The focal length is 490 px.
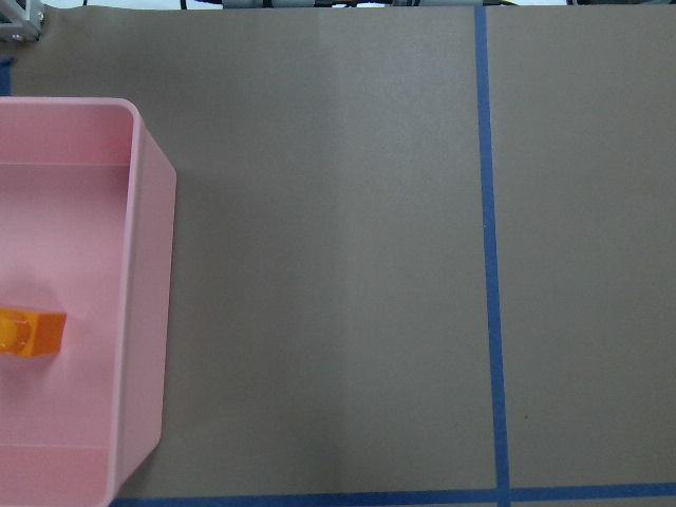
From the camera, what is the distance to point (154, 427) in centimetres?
35.3

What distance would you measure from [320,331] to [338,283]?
0.132 feet

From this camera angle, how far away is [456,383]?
382 millimetres

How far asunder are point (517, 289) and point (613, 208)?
10.7 centimetres

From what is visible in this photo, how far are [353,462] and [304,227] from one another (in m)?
0.19

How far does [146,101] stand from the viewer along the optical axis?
40.7 cm

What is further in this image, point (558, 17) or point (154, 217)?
point (558, 17)

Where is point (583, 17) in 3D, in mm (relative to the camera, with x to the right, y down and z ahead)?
(213, -204, 424)

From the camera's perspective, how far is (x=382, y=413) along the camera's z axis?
1.240 feet

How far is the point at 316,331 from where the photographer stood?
385 millimetres

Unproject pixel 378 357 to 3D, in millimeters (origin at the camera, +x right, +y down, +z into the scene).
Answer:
(31, 83, 383)

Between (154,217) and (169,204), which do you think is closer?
(154,217)

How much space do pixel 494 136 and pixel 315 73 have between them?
160mm

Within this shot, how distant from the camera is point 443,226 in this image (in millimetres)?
398

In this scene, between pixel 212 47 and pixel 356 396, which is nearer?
pixel 356 396

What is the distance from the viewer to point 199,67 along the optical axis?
412mm

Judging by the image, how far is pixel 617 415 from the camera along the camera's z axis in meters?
0.38

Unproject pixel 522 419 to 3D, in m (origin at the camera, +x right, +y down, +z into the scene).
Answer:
(0.142, 0.130, 0.379)

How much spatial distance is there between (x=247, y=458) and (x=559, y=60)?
16.34 inches

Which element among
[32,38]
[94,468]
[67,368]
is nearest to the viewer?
[94,468]

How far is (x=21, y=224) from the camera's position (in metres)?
0.39

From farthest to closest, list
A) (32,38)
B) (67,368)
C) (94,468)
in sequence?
(32,38), (67,368), (94,468)

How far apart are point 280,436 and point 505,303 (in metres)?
0.20
